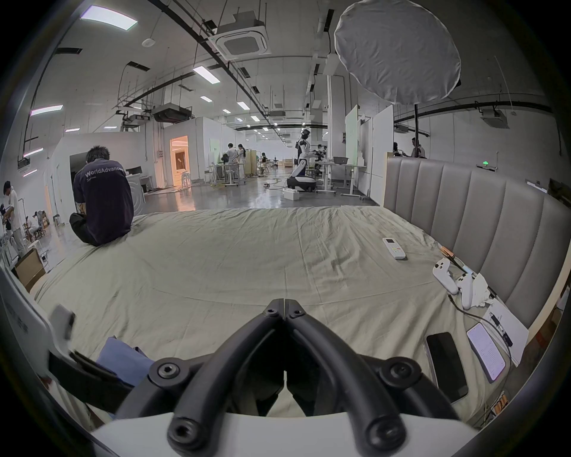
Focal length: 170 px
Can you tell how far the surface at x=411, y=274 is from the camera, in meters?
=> approximately 0.401 meters
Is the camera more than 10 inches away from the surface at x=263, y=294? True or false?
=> true
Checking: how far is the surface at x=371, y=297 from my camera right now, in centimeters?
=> approximately 34.8 centimeters
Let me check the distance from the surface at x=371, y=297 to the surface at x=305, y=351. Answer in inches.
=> approximately 14.0 inches
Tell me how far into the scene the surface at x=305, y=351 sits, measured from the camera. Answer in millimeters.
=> approximately 67 millimeters
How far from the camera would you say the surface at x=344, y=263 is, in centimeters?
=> approximately 48.5 centimeters
